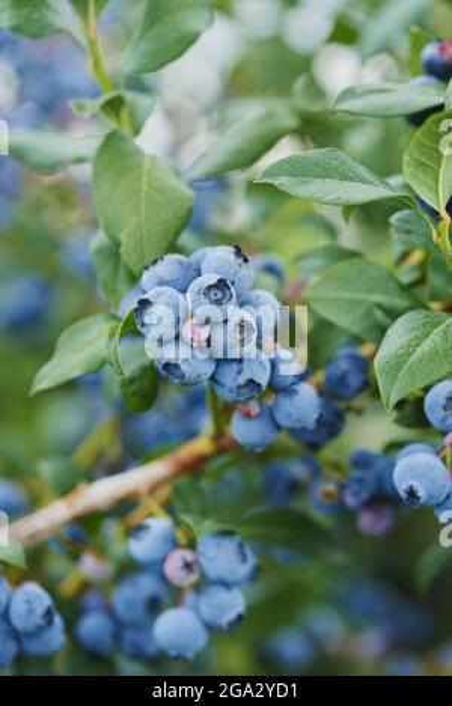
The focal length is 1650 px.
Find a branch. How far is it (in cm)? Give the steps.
Location: (118, 488)
Edge pixels: (9, 536), (229, 440)
Apparent size = √((229 - 9)² + (536 - 440)²) = 240 px
Actual size ≈ 7.8 cm
Depth = focal length · actual size / apparent size = 1650 · 7.8 / 240 = 53.6 cm
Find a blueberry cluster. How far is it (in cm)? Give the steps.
Location: (238, 348)
Edge pixels: (145, 270), (338, 432)
Apparent size = √((338 - 145)² + (432 - 270)²) = 252 px
Actual size ≈ 6.9 cm
Depth = focal length · actual size / apparent size = 1650 · 6.9 / 252 = 45.2 cm
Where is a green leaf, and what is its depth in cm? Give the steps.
Location: (327, 178)
Edge pixels: (265, 169), (401, 194)
Apparent size = √((401 - 265)² + (194 - 169)²) = 138 px
Actual size ≈ 3.7 cm
Depth = focal length · actual size / apparent size = 1650 · 3.7 / 138 = 44.2 cm
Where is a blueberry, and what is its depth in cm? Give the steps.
Location: (184, 363)
Edge pixels: (157, 356), (213, 372)
Apparent size = √((213 - 157)² + (372 - 356)²) = 58 px
Actual size ≈ 1.6 cm
Depth = focal length · actual size / apparent size = 1650 · 1.6 / 58 = 45.5 cm
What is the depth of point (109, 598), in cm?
57.4
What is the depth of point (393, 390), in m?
0.426
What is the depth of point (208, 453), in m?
0.532
